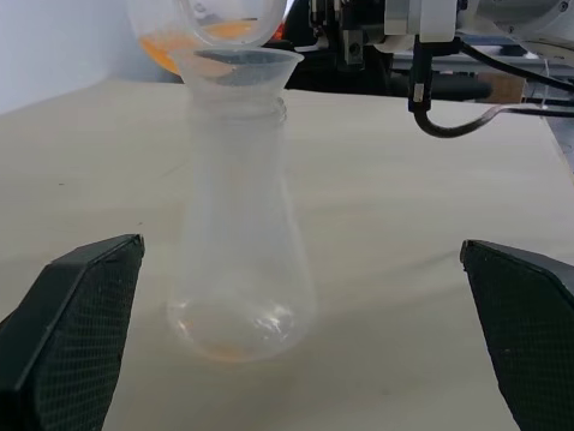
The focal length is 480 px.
Query: What depth does the camera see pixel (510, 31) at in millimetres? Leave out the unit.
Result: 277
Query: Am I right that pixel (497, 262) is closer to the camera than pixel (516, 0), or not? Answer yes or no.
Result: yes
Query: Taking depth into account, what's the distance between pixel (127, 253) and pixel (516, 0) in millimetres? Leave out the unit.
Result: 255
Query: Please tell me the depth of pixel (496, 334) as seen from the camera. In millimetres, please. Leave out the unit.
Result: 89
